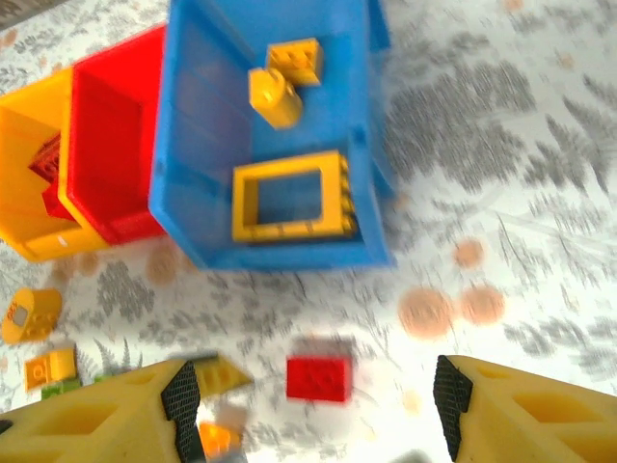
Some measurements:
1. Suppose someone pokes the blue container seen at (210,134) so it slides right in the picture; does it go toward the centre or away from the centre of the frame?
toward the centre
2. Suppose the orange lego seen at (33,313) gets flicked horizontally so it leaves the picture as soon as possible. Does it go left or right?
left
